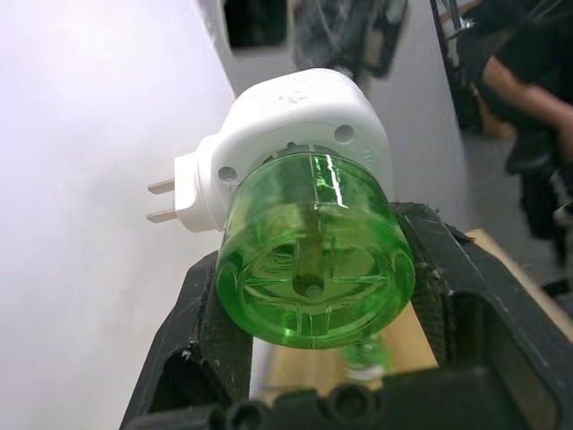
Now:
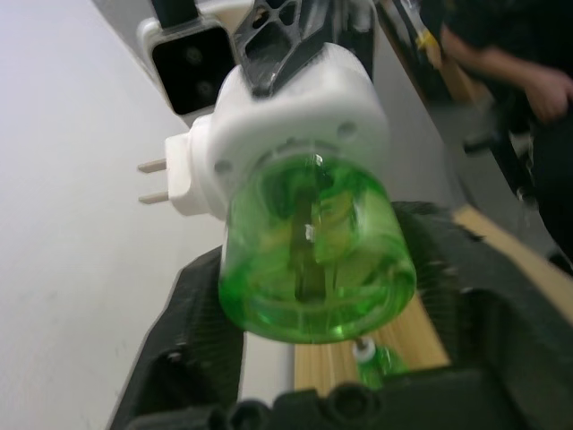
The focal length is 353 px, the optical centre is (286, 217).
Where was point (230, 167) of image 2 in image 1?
moved
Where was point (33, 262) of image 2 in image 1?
[83, 199]
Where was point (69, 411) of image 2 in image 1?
[84, 340]
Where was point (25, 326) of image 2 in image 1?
[66, 252]
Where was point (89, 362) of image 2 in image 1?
[108, 302]
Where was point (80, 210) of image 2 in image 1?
[130, 164]
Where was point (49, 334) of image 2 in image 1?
[83, 266]
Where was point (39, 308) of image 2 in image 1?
[80, 240]
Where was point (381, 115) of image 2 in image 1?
moved
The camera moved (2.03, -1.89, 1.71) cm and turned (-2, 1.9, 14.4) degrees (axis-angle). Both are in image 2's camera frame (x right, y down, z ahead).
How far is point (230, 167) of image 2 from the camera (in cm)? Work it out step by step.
In image 1: it moved, so can't triangulate
Depth ≈ 10.1 cm
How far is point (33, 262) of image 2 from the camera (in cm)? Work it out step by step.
In image 1: (83, 199)
Lens distortion: small
Corrected for the turn = (83, 199) rotated by (2, -1.9, -14.4) degrees = (68, 240)
Shift in x = 68 - 33 = 35 px
Pixels from centre = 68 - 286 = -218 px
Depth = (focal length × move right - pixels from centre × move ahead) / shift = (353 × 2.03 - (-218) × 1.71) / 35 = (716.59 - (-372.78)) / 35 = 1089.37 / 35 = 31.1 cm
